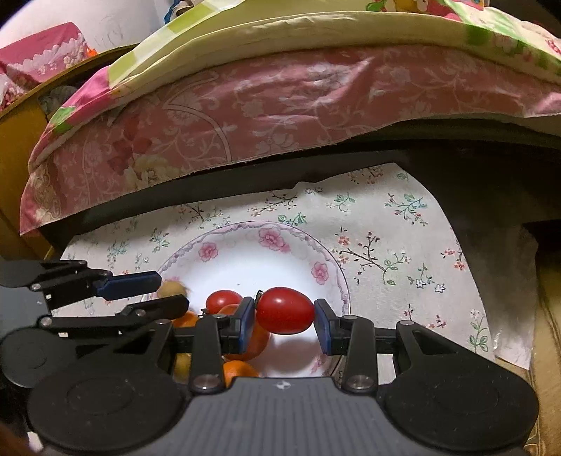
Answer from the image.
**What depth would a depth sensor at the camera report for the red tomato at [285, 309]?
A. 5.4 in B. 1.2 in C. 2.5 in**
A. 5.4 in

**How far does the point at [214, 309] lie from the point of view of this shot?
A. 16.8 in B. 7.7 in**
B. 7.7 in

**Tell me how far into the scene the point at [170, 176] sits, measured from the camera.
A. 11.6 in B. 6.3 in**
A. 11.6 in

**What depth would a depth sensor at the camera report for the point at [244, 68]?
A. 9.2 in B. 15.5 in C. 5.5 in**
A. 9.2 in

**The point at [383, 202] vs the point at [82, 230], which is nearer the lens?
A. the point at [82, 230] B. the point at [383, 202]**
B. the point at [383, 202]

**What's the depth of the point at [203, 143] in this frame?
A. 15.1 in B. 7.5 in C. 10.6 in D. 5.3 in**
C. 10.6 in

